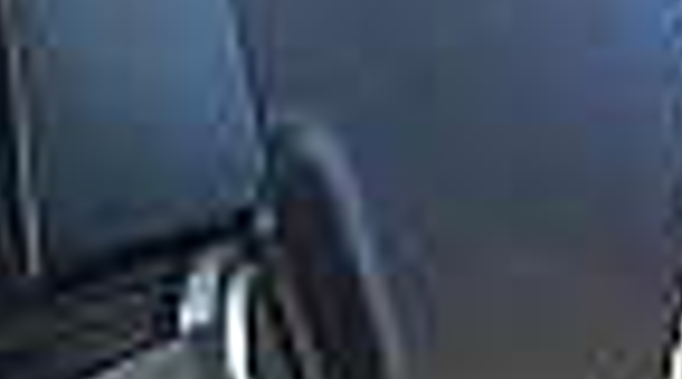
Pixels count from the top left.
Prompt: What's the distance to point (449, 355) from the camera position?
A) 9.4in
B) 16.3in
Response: B)

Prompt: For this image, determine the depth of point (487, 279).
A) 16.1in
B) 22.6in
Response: A)

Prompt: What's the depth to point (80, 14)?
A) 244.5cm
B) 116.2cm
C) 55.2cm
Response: C)

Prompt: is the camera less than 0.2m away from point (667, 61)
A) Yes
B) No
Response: B)

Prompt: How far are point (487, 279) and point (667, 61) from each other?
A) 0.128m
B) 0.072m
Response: A)

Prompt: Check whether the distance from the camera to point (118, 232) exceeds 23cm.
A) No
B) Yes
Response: B)

